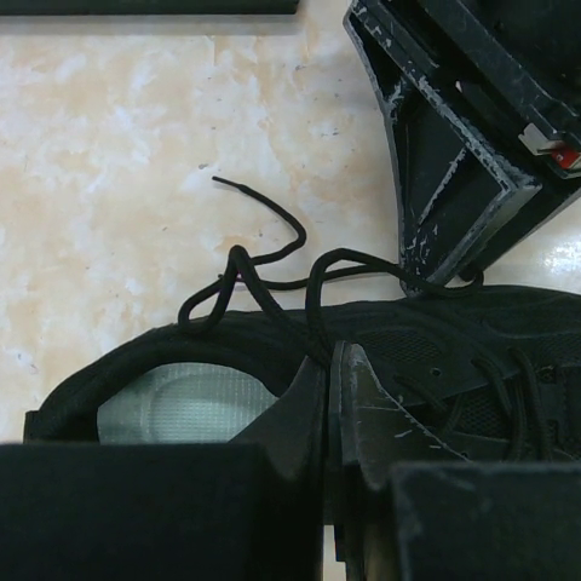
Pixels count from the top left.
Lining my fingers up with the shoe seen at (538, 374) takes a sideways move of 7.1 cm to the right.
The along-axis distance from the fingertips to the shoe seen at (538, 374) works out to 1.5 cm.
